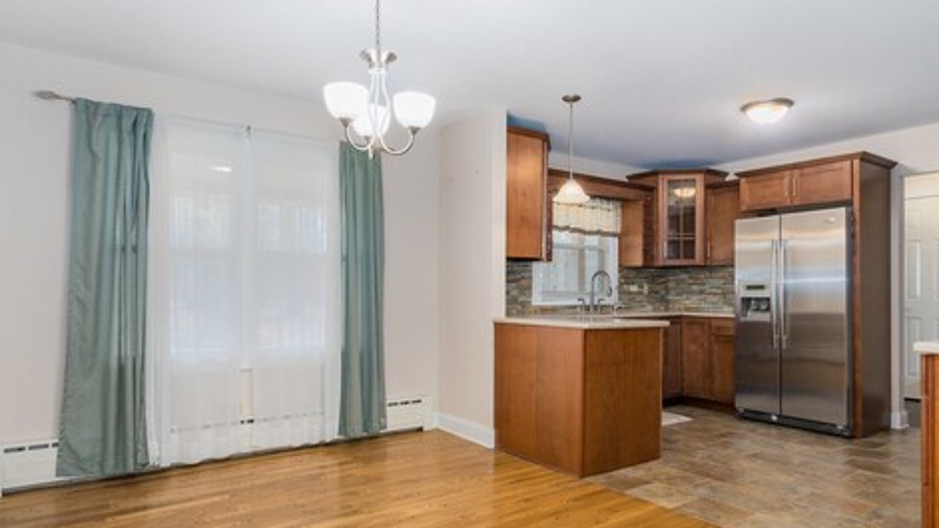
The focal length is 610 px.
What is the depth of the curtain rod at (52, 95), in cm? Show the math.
Opposite edges: (32, 93), (77, 98)
True size ≈ 26.4 cm
Size in pixels = √((77 − 32)² + (98 − 93)²) = 45 px
Depth = focal length × true size ÷ size in pixels = 610 × 26.4 ÷ 45 = 357.9 cm
